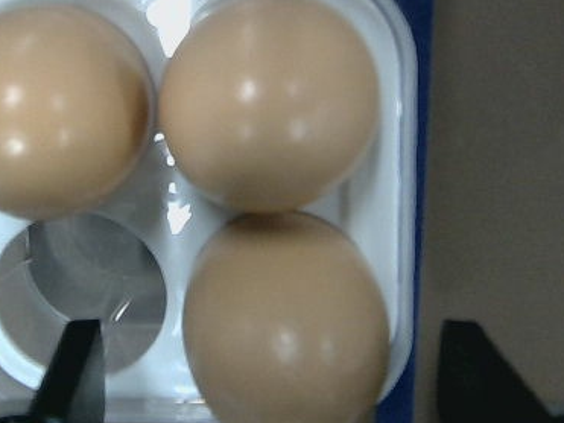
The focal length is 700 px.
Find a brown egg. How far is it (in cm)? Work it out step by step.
Pixel: (285, 326)
Edges: (185, 342), (387, 327)
Apparent size = √((387 − 185)² + (342 − 327)²) = 203 px
Physical size ≈ 4.0 cm
Distance = focal length × physical size / apparent size = 700 × 4.0 / 203 = 13.8 cm
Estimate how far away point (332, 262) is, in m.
0.136
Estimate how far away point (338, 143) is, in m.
0.124
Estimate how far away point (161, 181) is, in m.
0.155
